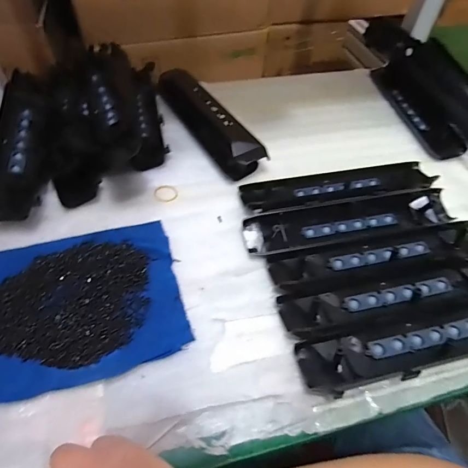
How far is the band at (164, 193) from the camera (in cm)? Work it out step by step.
Endpoints: (154, 193), (177, 193)
Physical size: about 3.2 cm
Size in pixels = 177 - 154 = 23 px
Focal length: about 340 px
Depth = focal length * physical size / size in pixels = 340 * 3.2 / 23 = 47.3 cm
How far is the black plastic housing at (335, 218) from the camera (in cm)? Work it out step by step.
Endpoints: (243, 239), (442, 203)
Physical size: about 25.4 cm
Size in pixels = sqrt((442 - 243)^2 + (239 - 203)^2) = 202 px
Depth = focal length * physical size / size in pixels = 340 * 25.4 / 202 = 42.8 cm
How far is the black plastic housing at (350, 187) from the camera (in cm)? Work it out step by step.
Endpoints: (244, 205), (438, 175)
Physical size: about 26.6 cm
Size in pixels = sqrt((438 - 244)^2 + (205 - 175)^2) = 196 px
Depth = focal length * physical size / size in pixels = 340 * 26.6 / 196 = 46.1 cm
